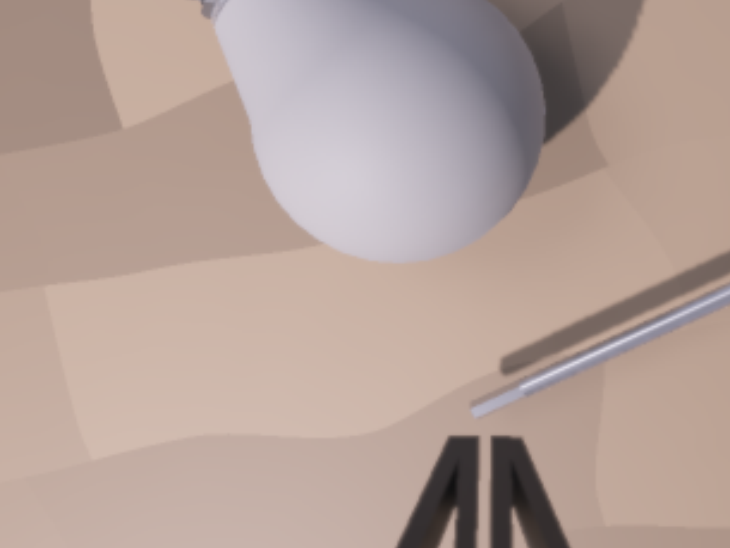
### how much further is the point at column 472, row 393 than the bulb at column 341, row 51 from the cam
about 5.1cm

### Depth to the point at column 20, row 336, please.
about 23.8cm

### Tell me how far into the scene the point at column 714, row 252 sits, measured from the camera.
about 19.9cm

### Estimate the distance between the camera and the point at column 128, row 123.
about 22.3cm

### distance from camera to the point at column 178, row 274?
about 22.7cm

